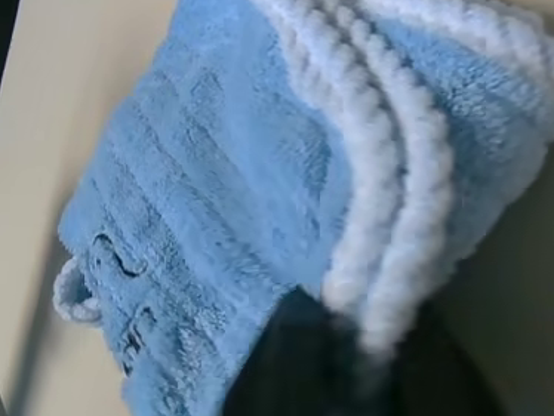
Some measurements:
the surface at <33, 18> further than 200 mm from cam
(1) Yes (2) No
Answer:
(1) Yes
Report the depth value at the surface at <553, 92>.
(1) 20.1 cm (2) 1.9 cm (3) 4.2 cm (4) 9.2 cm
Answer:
(4) 9.2 cm
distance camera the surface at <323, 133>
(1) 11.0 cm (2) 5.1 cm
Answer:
(1) 11.0 cm
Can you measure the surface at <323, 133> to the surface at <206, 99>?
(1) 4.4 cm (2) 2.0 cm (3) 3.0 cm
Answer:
(1) 4.4 cm
